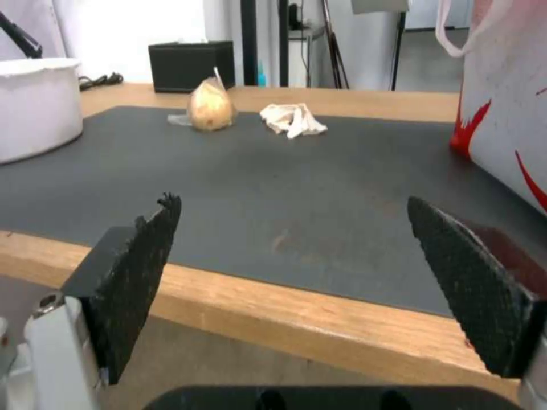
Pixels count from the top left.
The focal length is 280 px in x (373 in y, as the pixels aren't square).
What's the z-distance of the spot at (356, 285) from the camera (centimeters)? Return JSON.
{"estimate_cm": 21.2}
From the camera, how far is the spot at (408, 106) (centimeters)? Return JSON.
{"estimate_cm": 60.0}
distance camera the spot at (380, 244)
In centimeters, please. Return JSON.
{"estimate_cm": 25.0}
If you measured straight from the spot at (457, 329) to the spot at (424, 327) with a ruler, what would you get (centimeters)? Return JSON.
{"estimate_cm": 2.1}
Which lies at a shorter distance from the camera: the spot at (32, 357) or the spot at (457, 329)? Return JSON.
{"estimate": "spot at (32, 357)"}
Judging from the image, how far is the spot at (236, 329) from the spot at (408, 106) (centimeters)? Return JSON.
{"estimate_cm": 55.9}
